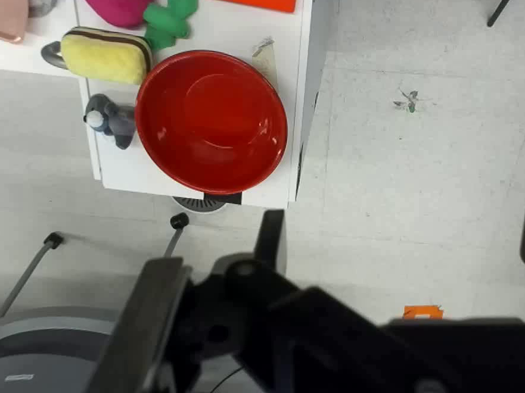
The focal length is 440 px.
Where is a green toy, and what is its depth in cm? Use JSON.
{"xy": [167, 21], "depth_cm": 43.5}
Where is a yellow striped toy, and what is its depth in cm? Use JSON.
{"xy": [105, 56], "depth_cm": 42.8}
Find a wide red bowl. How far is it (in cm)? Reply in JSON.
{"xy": [212, 122], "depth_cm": 50.3}
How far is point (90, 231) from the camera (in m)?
1.646
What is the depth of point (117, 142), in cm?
49.5
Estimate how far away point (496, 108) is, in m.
1.310
